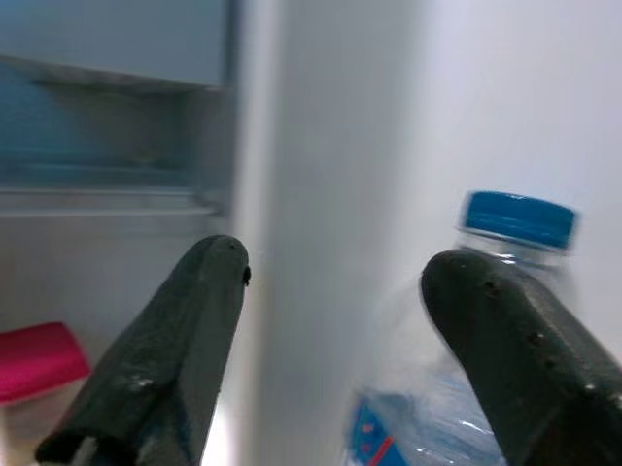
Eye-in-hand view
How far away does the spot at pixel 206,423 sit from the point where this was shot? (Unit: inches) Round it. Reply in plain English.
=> Along the camera's viewing axis, the spot at pixel 206,423 is 3 inches out.
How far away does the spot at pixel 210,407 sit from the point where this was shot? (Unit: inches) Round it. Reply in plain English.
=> Along the camera's viewing axis, the spot at pixel 210,407 is 3 inches out.
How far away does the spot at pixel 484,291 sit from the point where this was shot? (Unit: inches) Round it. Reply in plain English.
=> Along the camera's viewing axis, the spot at pixel 484,291 is 3 inches out.
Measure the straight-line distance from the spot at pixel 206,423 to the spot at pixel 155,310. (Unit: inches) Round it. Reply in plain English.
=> Going straight from the spot at pixel 206,423 to the spot at pixel 155,310 covers 1 inch.
